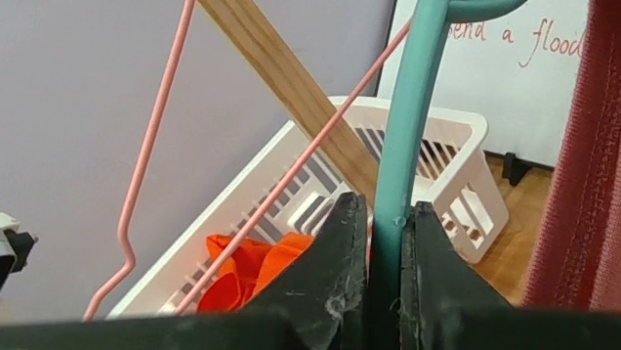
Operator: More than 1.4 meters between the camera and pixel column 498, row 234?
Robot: No.
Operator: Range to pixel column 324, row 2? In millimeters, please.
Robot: 863
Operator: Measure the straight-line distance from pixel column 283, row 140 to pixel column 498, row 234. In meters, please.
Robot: 0.304
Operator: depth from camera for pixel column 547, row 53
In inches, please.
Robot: 27.4
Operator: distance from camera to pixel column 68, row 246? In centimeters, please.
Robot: 76.1
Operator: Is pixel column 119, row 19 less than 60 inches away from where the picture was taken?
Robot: Yes.
